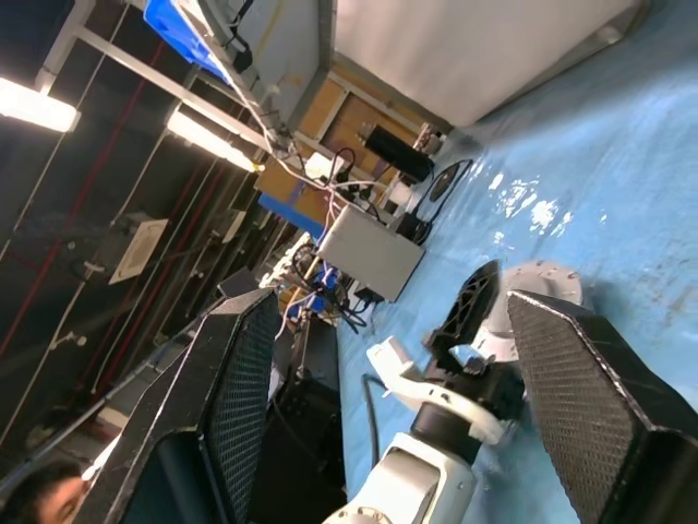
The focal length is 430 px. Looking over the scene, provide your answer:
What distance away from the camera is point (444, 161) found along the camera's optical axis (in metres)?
1.022

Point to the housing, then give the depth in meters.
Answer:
(548, 281), 0.291 meters

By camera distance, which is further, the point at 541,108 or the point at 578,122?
the point at 541,108

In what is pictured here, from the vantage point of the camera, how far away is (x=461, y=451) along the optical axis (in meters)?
0.255

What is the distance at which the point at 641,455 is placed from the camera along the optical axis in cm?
6.0

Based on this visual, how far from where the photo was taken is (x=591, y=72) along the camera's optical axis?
507mm

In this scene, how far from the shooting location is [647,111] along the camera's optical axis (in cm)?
36.4

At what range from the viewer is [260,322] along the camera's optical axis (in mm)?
88

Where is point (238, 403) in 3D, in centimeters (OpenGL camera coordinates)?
(-1.8, -2.4, -7.3)

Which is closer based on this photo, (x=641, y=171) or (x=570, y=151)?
(x=641, y=171)

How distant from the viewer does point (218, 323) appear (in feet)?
0.260

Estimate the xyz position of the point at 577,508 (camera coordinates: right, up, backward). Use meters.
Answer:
(0.040, -0.042, -0.073)

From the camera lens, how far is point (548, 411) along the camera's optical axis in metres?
0.086

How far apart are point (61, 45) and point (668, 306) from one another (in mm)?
1344

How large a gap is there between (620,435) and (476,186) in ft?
2.257

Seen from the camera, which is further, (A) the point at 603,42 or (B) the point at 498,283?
(A) the point at 603,42

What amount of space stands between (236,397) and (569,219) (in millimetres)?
383

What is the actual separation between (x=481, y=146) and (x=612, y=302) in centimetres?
57.2
